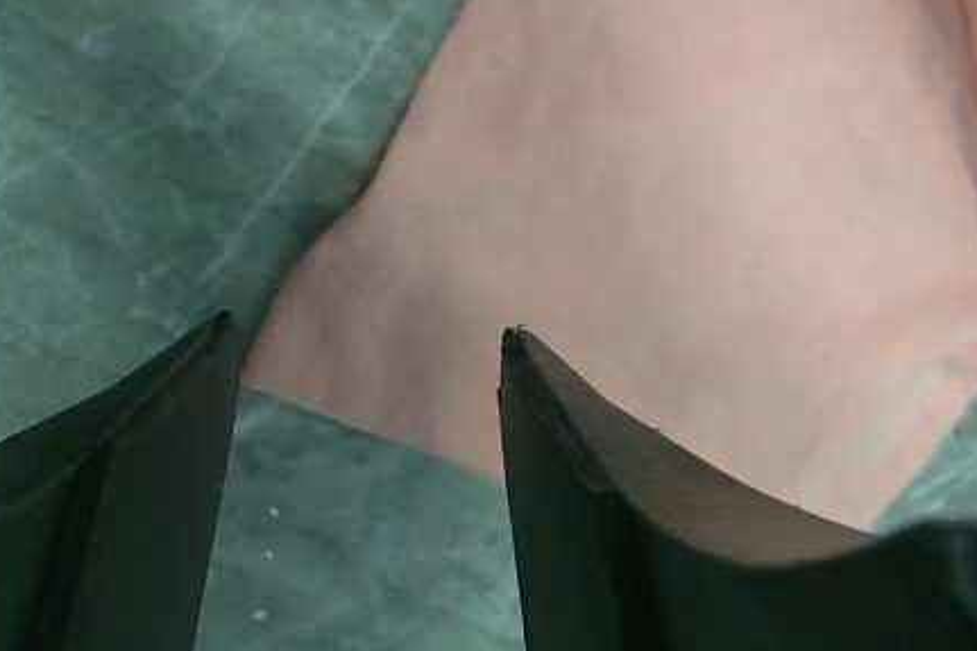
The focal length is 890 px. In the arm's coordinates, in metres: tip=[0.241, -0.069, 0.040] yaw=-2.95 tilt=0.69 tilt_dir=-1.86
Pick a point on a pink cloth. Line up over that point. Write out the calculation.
Pink cloth: at (765, 130)
Where the gripper would land: (317, 286)
Offset right in the picture ≈ 0.104 m
Offset up in the picture ≈ 0.028 m
Picture right, in the arm's axes = (cos(yaw), sin(yaw)) = (cos(-2.95), sin(-2.95)) = (-0.982, -0.190)
Picture up, in the arm's axes = (-sin(yaw), cos(yaw)) = (0.190, -0.982)
Move = offset right × picture right + offset up × picture up = 0.104 × (-0.982, -0.190) + 0.028 × (0.190, -0.982) = (-0.097, -0.047) m
Goal = tip + move = (0.241, -0.069) + (-0.097, -0.047) = (0.144, -0.116) m
Length of the move = √((-0.097)² + (-0.047)²) = 0.108 m
Already lined up (within 0.02 m)? 0.108 ≥ 0.02, so no
